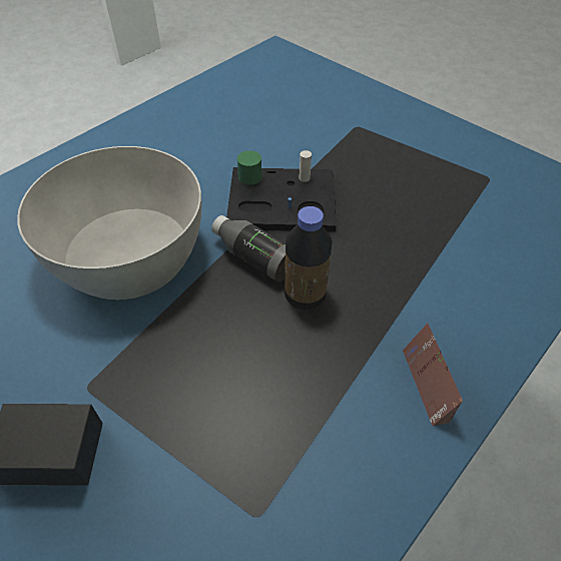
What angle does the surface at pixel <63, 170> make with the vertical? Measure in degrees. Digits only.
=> 4
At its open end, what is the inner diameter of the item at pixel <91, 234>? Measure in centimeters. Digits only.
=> 23.7
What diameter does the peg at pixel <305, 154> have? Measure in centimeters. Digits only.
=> 1.8
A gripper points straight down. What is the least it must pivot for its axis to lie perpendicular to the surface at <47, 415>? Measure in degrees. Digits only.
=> 0
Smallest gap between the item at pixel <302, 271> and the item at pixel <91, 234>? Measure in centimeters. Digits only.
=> 12.5
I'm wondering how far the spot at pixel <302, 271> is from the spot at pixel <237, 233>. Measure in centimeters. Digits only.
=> 13.4
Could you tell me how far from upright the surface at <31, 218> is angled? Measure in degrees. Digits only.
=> 9
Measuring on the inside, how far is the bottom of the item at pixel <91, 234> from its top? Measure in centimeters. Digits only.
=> 9.9
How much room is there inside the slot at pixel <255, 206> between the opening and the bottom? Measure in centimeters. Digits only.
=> 0.6
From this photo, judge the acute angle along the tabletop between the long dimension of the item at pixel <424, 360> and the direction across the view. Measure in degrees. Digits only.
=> 79
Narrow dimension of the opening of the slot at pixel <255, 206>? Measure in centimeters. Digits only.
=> 2.5
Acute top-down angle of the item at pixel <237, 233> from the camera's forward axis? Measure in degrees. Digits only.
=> 52
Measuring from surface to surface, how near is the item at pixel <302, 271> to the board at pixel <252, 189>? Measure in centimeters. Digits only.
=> 9.4
